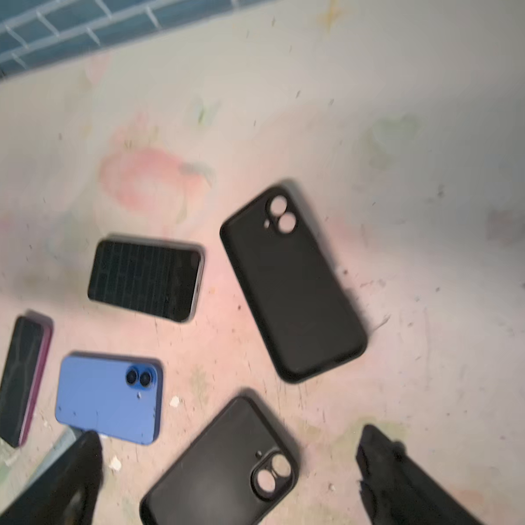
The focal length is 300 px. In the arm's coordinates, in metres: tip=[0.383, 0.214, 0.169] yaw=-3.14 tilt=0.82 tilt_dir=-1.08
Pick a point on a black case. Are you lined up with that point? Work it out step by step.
Black case: at (313, 332)
Where the gripper would land if it went straight down: (312, 388)
Gap right in the image ≈ 0.004 m
Gap up in the image ≈ 0.040 m
Image right, in the arm's axes = (cos(yaw), sin(yaw)) = (cos(-3.14), sin(-3.14)) = (-1.000, -0.002)
Image up, in the arm's axes = (-sin(yaw), cos(yaw)) = (0.002, -1.000)
Move = gap right × image right + gap up × image up = 0.004 × (-1.000, -0.002) + 0.040 × (0.002, -1.000) = (-0.004, -0.040) m
New position = tip + move = (0.383, 0.214) + (-0.004, -0.040) = (0.379, 0.174) m
Distance to move = √((-0.004)² + (-0.040)²) = 0.040 m
Lined up (within 0.02 m)? 0.040 ≥ 0.02, so no
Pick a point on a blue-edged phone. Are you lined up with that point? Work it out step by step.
Blue-edged phone: at (109, 387)
Where the gripper would land if it went straight down: (312, 388)
Gap right in the image ≈ -0.213 m
Gap up in the image ≈ -0.008 m
Image right, in the arm's axes = (cos(yaw), sin(yaw)) = (cos(-3.14), sin(-3.14)) = (-1.000, -0.002)
Image up, in the arm's axes = (-sin(yaw), cos(yaw)) = (0.002, -1.000)
Move = gap right × image right + gap up × image up = -0.213 × (-1.000, -0.002) + (-0.008) × (0.002, -1.000) = (0.213, 0.008) m
New position = tip + move = (0.383, 0.214) + (0.213, 0.008) = (0.596, 0.222) m
Distance to move = √(0.213² + 0.008²) = 0.213 m
Lined up (within 0.02 m)? 0.213 ≥ 0.02, so no
